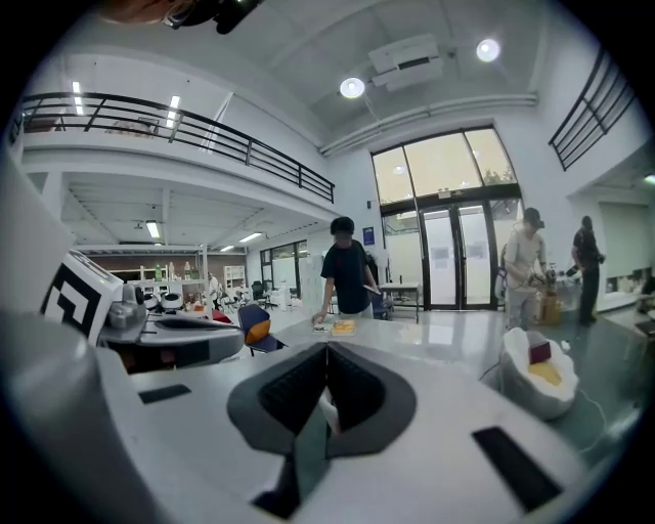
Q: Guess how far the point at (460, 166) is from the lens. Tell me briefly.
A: Somewhere near 8.9 feet.
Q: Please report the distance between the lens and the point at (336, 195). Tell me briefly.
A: The camera is 14.1 feet from the point at (336, 195).
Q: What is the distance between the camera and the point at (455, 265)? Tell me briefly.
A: 9.8 feet or so.
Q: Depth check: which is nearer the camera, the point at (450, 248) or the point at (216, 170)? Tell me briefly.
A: Looks like the point at (216, 170).
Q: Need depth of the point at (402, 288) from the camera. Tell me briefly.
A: I'd estimate 9.1 feet.
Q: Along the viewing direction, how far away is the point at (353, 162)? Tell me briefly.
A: The camera is 13.0 feet from the point at (353, 162).
